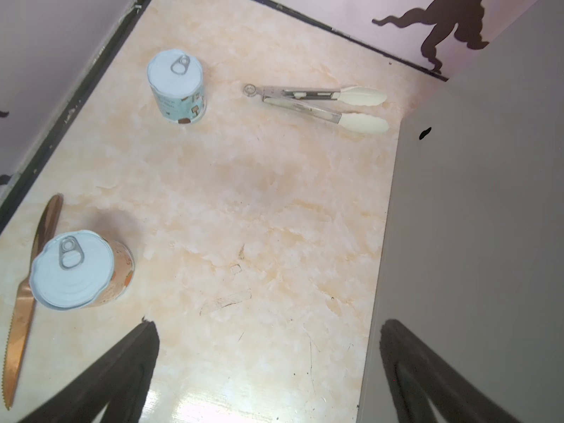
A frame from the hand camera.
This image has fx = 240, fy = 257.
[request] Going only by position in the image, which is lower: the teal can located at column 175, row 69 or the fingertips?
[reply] The fingertips.
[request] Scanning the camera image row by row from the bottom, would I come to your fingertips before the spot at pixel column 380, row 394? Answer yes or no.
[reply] No.
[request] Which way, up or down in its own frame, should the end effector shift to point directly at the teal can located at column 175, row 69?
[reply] up
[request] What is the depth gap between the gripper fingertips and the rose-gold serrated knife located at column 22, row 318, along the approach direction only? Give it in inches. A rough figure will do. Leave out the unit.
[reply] 5
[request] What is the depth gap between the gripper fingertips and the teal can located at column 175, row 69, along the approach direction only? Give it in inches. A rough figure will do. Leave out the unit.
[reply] 12
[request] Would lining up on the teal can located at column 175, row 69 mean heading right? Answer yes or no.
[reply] No.
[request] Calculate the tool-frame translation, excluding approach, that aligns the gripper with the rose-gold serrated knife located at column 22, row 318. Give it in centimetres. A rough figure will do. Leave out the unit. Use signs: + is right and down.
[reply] -27, 14
